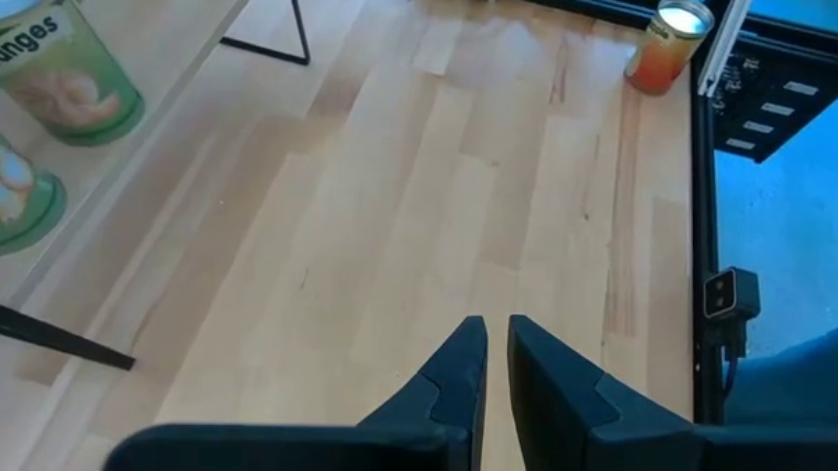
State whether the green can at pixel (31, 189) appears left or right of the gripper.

left

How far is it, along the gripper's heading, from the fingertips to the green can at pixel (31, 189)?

17.6 centimetres

